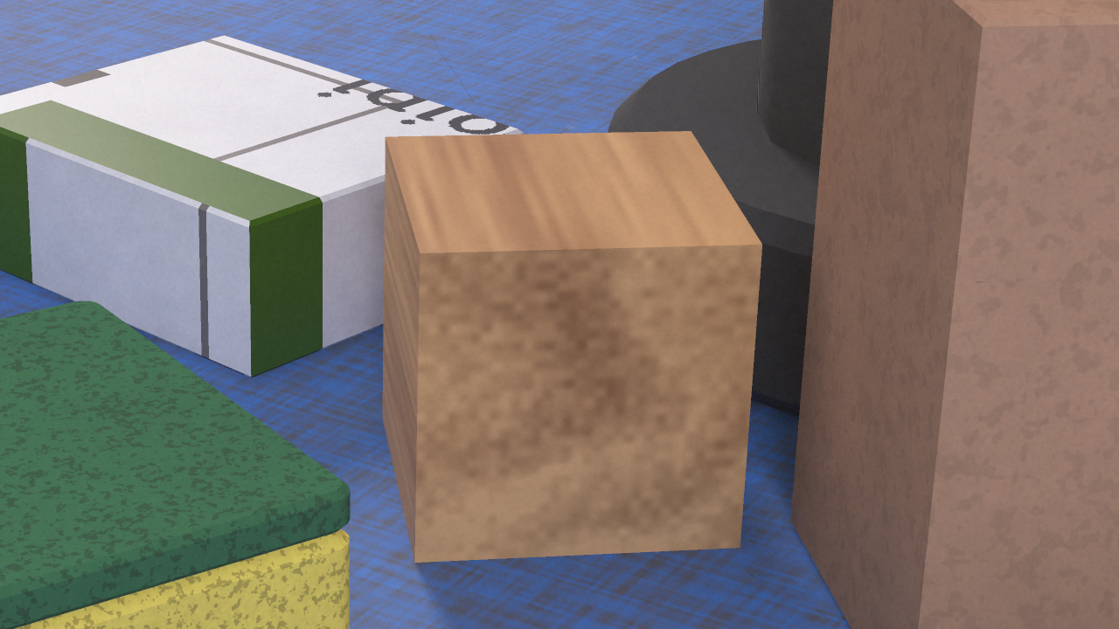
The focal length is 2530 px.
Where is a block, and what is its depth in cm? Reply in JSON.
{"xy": [566, 344], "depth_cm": 36.8}
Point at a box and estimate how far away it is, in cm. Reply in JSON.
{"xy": [211, 196], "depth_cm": 43.5}
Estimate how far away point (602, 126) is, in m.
0.566
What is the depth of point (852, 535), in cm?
36.2
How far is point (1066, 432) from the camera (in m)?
0.326
